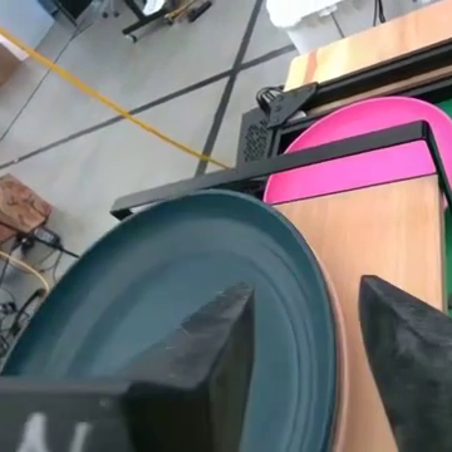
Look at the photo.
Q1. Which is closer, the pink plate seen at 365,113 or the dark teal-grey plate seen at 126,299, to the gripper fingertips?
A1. The dark teal-grey plate sits closer.

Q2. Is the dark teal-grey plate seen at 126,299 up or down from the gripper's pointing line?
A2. Shift down.

